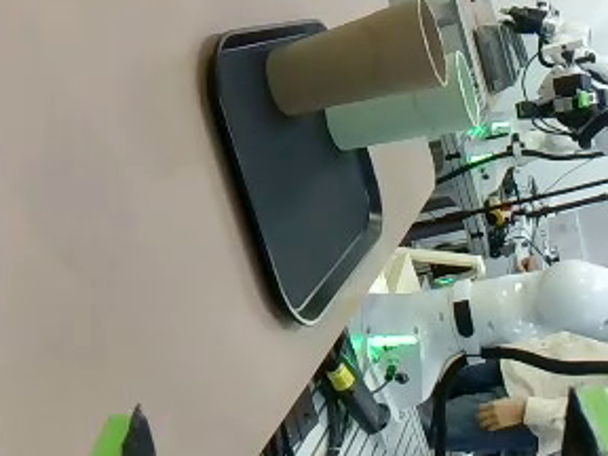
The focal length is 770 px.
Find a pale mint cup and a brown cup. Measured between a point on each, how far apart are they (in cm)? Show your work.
Pale mint cup: at (431, 112), depth ≈ 80.4 cm
Brown cup: at (385, 53), depth ≈ 66.9 cm
Difference across the image ≈ 6.8 cm
Depth difference = 80.4 − 66.9 = 13.5 cm
Total distance = √(difference across the image² + depth difference²) = √(6.8² + 13.5²) = 15.1 cm
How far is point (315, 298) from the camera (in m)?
0.69
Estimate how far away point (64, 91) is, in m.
0.43
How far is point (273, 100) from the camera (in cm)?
71.0
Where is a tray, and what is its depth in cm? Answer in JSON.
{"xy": [309, 195], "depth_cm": 73.9}
